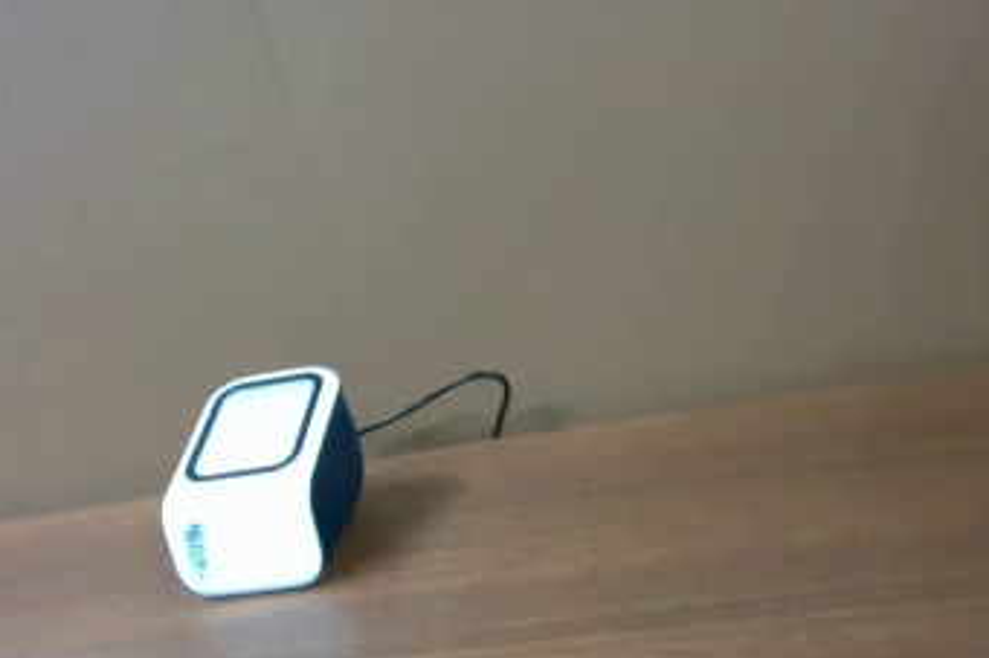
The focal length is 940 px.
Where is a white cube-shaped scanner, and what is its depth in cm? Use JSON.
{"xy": [259, 505], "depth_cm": 50.1}
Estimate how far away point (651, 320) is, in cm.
61.5
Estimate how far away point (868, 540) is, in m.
0.451
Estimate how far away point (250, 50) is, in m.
0.558
